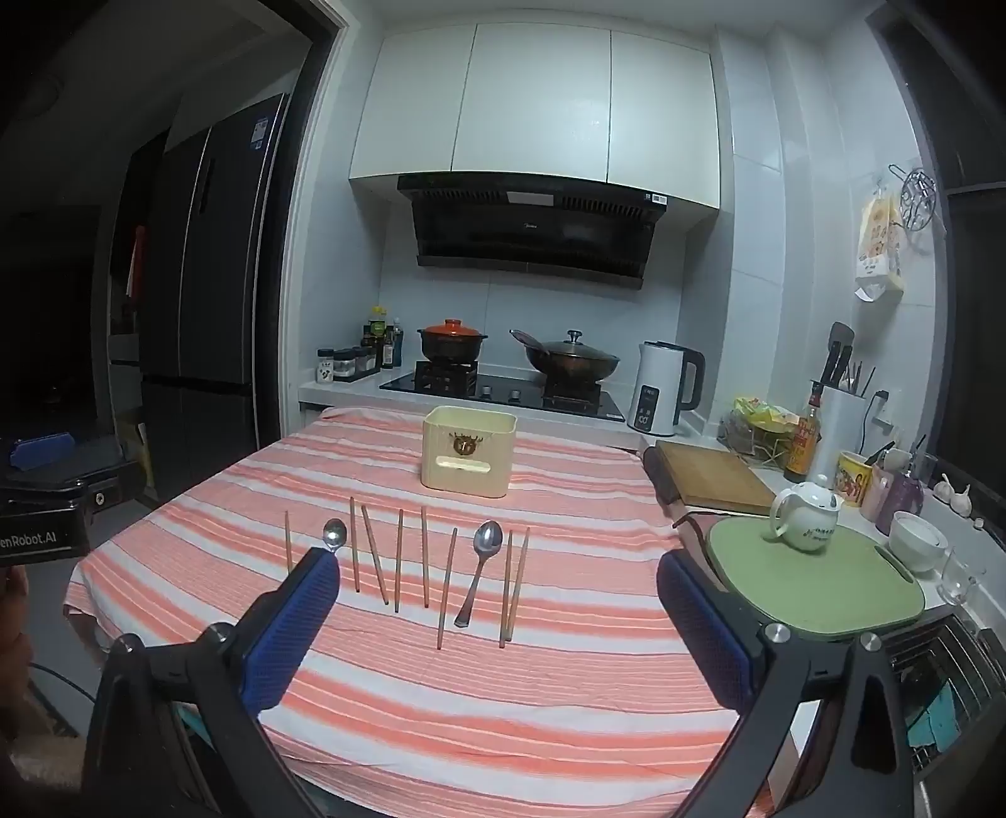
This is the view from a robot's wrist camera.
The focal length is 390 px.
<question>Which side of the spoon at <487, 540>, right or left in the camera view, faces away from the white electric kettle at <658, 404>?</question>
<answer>left</answer>
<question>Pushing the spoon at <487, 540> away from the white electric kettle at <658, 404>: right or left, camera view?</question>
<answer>left</answer>
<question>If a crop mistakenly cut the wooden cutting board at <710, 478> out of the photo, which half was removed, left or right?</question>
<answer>right</answer>
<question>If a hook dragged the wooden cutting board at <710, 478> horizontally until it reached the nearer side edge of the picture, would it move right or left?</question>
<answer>right</answer>
